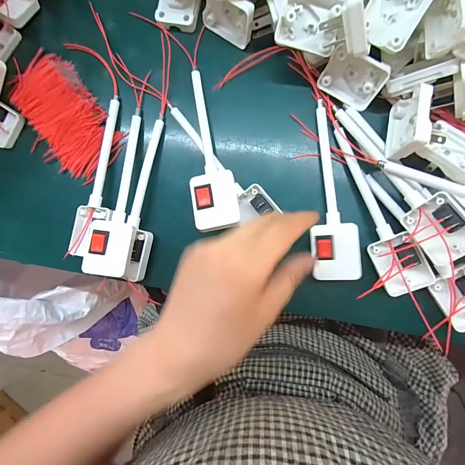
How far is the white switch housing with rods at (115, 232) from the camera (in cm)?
27.1
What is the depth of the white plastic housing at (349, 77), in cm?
24.5
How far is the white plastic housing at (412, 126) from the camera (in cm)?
23.1
